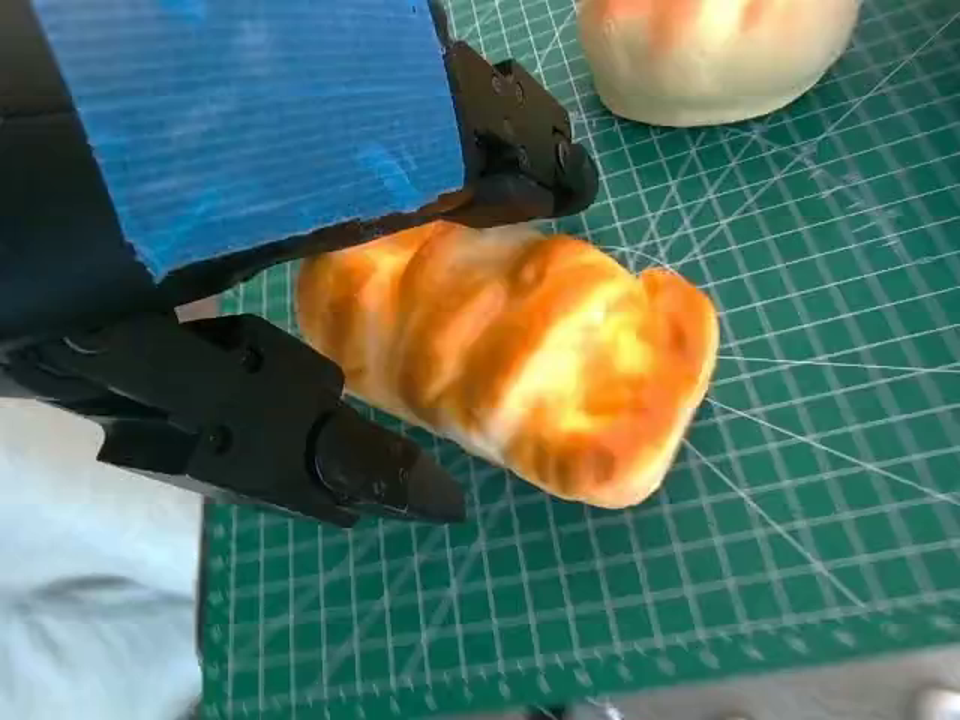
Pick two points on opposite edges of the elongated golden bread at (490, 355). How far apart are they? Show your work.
Real span ≈ 4.9 cm
Edge pixels: (450, 438), (549, 236)
Span in pixels = √((549 − 450)² + (438 − 236)²) = 225 px
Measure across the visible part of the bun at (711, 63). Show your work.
Real span ≈ 6.8 cm
Edge pixels: (587, 63), (833, 63)
Span in pixels = 833 − 587 = 246 px
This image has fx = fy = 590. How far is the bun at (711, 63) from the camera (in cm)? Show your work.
Distance = focal length × real span ÷ span in pixels = 590 × 6.8 ÷ 246 = 16.3 cm
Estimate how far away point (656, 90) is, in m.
0.168
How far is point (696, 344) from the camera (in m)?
0.113
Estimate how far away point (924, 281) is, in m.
0.147
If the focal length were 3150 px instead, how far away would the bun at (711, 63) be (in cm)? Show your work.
Distance = focal length × real span ÷ span in pixels = 3150 × 6.8 ÷ 246 = 87.1 cm
